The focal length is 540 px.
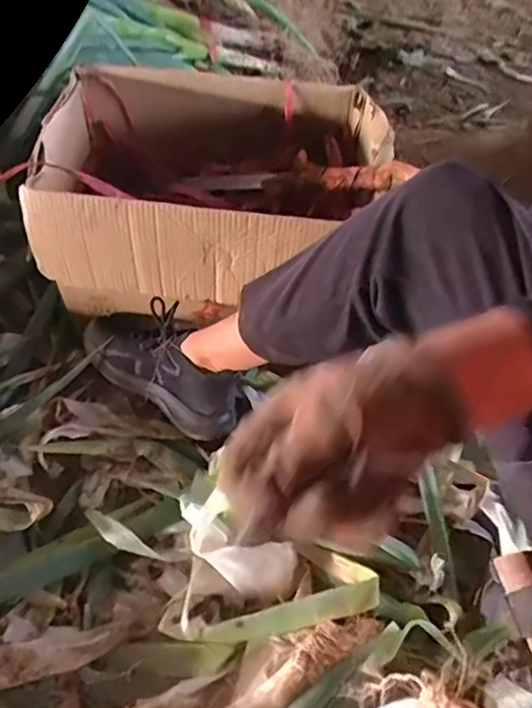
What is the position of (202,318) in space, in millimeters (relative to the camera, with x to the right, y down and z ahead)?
(-92, -51, 783)

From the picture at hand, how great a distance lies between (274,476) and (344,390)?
51mm

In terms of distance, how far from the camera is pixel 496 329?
28.2cm

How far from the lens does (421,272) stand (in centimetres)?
46.8

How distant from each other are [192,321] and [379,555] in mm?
404

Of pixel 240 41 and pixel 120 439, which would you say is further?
pixel 240 41

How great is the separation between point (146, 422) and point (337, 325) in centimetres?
32.1

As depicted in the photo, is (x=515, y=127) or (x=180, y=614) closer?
(x=180, y=614)

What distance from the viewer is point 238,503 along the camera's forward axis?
238 millimetres

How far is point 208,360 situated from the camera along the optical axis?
695 mm

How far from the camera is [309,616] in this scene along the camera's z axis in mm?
530

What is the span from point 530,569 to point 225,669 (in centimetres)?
30.6

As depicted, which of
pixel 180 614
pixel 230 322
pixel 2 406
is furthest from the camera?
pixel 2 406

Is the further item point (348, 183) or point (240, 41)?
point (240, 41)

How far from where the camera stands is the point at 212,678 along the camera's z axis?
1.751 feet

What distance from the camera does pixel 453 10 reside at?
1.767 meters

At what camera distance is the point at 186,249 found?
0.648 metres

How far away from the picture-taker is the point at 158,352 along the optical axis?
28.67 inches

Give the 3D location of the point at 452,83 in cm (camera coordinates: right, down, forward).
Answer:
(50.9, -73.8, 147.9)

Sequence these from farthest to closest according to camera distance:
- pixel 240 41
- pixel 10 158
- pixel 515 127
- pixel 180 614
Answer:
pixel 515 127 > pixel 240 41 > pixel 10 158 > pixel 180 614

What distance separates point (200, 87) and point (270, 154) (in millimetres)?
144

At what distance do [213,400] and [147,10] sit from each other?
2.505ft

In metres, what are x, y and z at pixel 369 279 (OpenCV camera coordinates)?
(0.096, -0.069, 0.501)
